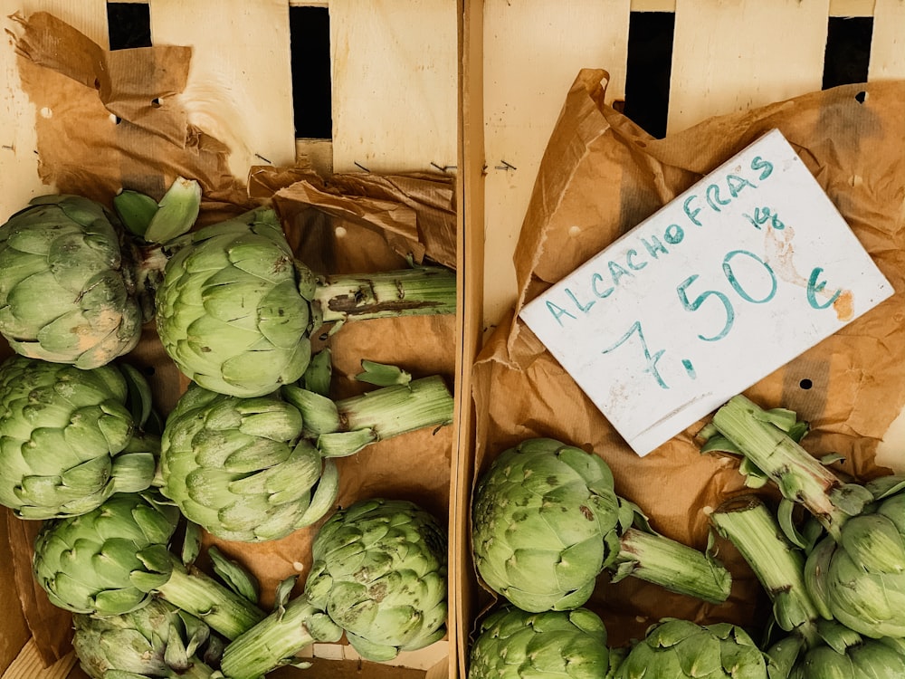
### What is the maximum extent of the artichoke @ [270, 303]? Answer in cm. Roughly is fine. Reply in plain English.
Judging from the image, the artichoke @ [270, 303] is about 16 cm long.

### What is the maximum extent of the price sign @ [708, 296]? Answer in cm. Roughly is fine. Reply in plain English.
Judging from the image, the price sign @ [708, 296] is about 18 cm long.

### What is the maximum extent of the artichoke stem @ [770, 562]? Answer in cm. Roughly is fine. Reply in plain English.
Judging from the image, the artichoke stem @ [770, 562] is about 10 cm long.

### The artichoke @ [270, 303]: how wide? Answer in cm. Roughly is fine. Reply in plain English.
The real width of the artichoke @ [270, 303] is roughly 10 cm.

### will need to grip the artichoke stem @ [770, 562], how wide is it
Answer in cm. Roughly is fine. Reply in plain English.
The physical width of the artichoke stem @ [770, 562] comes out to 3 cm.

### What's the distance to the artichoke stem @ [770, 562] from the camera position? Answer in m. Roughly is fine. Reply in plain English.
From the lens, the artichoke stem @ [770, 562] is about 0.69 m away.

